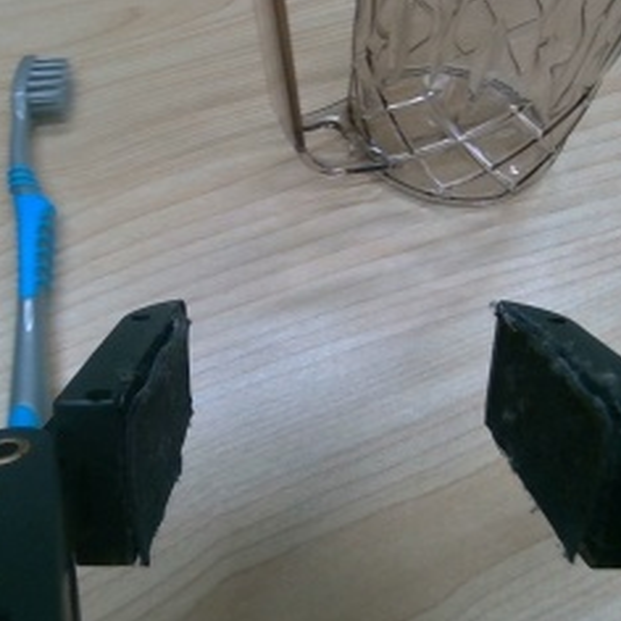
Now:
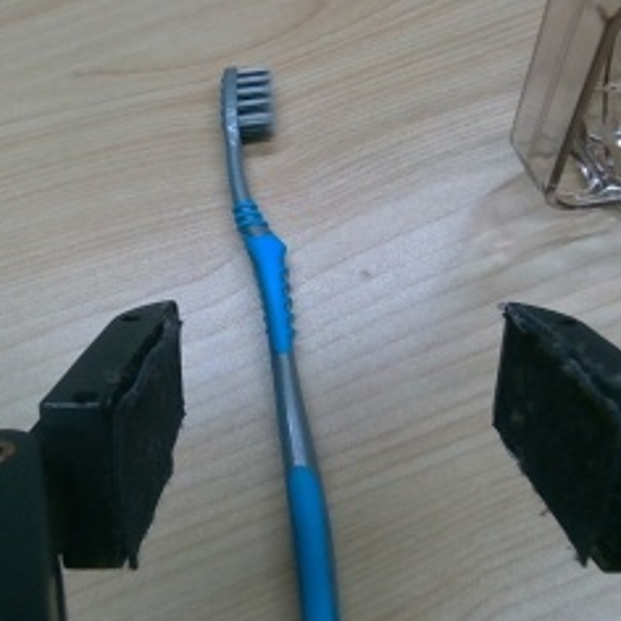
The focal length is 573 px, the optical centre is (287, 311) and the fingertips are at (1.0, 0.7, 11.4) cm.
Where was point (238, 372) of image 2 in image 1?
out of view
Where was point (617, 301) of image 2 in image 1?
[380, 258]
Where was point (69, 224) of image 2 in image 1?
out of view
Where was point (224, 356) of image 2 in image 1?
out of view
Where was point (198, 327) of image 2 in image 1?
out of view
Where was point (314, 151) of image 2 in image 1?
[107, 131]
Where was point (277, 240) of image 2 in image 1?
[45, 200]
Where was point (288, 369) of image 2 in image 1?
[31, 316]
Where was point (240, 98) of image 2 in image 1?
[32, 79]
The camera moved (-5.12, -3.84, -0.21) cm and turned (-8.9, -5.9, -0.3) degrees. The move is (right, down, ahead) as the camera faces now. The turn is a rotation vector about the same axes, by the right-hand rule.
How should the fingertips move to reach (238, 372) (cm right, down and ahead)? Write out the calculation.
In image 1: out of view, so can't triangulate
Estimated depth ≈ 16.5 cm
Right of the camera = (x - centre x) × depth / focal length = (238 - 287) × 16.5 / 573 = -1.4 cm
Down from the camera = (y - centre y) × depth / focal length = (372 - 311) × 16.5 / 573 = 1.8 cm
From the fingertips = (right, down, depth) - fingertips = (-1.4, 1.8, 16.5) - (1.0, 0.7, 11.4) = (-2.4, 1.1, 5.1) cm
Would closing now pinch that exact spot? no
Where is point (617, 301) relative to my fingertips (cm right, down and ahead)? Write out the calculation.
In image 1: (380, 258)
Lens distortion: small
Corrected for the turn = (380, 258) rotated by (8.9, 5.9, 0.3) degrees = (446, 164)
Parallax in x = 446 - 617 = -171 px
Pixels from centre = 446 - 287 = 159 px
Depth = (focal length × move right - pixels from centre × move ahead) / parallax = (573 × (-5.12) - 159 × (-0.21)) / (-171) = (-2933.76 - (-33.39)) / (-171) = -2900.37 / (-171) = 17.0 cm
Right of the camera = (x - centre x) × depth / focal length = (617 - 287) × 17.0 / 573 = 9.8 cm
Down from the camera = (y - centre y) × depth / focal length = (301 - 311) × 17.0 / 573 = -0.3 cm
From the fingertips = (right, down, depth) - fingertips = (9.8, -0.3, 17.0) - (1.0, 0.7, 11.4) = (8.8, -1.0, 5.6) cm
Would closing now pinch that exact spot? no
